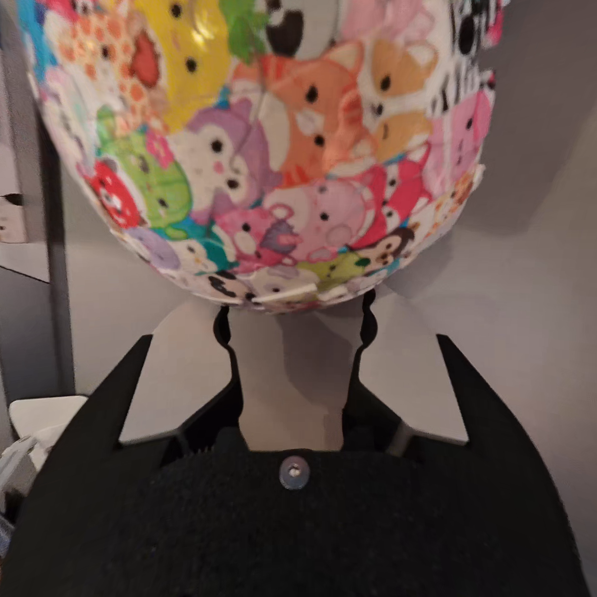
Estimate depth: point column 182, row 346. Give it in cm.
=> 8.3
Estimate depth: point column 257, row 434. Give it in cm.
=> 22.7
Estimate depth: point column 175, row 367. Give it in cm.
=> 7.6
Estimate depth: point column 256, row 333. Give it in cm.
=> 20.1
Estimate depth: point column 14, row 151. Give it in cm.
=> 21.9
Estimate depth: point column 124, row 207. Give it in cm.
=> 5.3
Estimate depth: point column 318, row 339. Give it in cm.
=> 18.9
